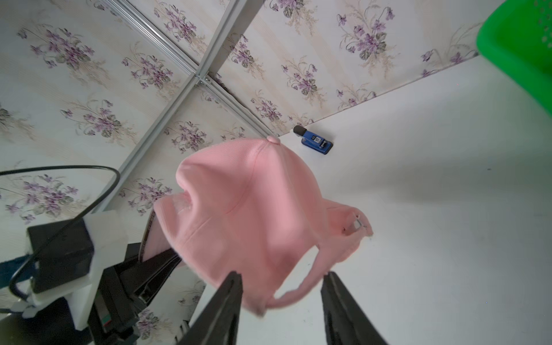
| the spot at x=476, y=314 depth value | 20.7cm |
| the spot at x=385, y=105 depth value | 46.7cm |
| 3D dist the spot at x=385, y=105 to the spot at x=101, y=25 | 85.9cm |
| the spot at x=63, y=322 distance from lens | 15.9cm |
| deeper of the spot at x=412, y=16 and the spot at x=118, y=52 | The spot at x=118, y=52 |
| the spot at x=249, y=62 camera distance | 64.5cm |
